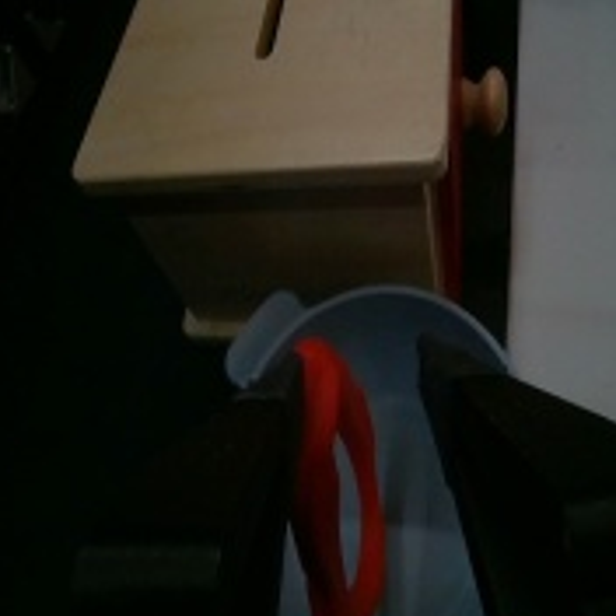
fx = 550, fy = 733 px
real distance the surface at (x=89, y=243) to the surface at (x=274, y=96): 20.2 cm
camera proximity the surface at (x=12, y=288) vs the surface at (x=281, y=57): the surface at (x=281, y=57)
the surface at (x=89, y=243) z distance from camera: 36.9 cm
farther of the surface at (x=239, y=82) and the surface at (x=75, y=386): the surface at (x=75, y=386)
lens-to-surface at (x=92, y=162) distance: 23.0 cm
